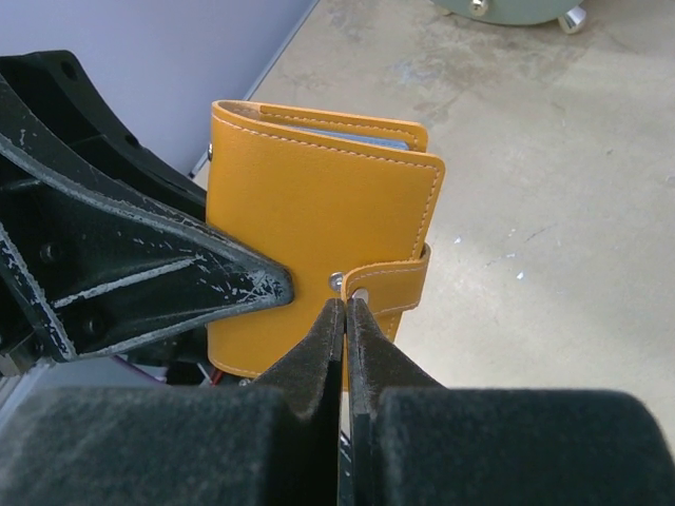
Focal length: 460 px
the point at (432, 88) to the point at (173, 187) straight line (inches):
16.8
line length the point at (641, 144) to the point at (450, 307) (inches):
8.7
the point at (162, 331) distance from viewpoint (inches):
6.5
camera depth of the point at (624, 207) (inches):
15.2
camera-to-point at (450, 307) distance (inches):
17.4
